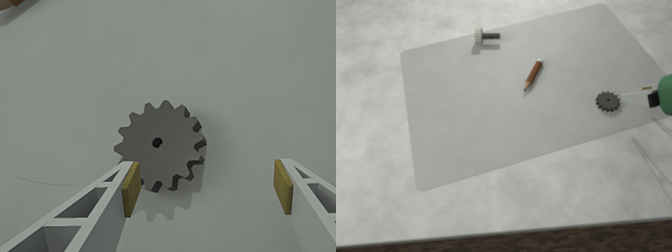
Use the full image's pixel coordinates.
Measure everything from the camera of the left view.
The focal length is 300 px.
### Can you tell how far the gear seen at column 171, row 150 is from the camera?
5.9 inches.

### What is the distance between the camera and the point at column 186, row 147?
Estimated at 5.8 inches.

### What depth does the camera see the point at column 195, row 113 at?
Maybe 6.4 inches.

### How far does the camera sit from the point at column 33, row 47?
It's roughly 8.4 inches from the lens.

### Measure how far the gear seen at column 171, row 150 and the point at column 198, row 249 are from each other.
It's about 1.8 inches.

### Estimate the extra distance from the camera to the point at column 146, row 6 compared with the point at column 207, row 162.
1.8 inches behind.

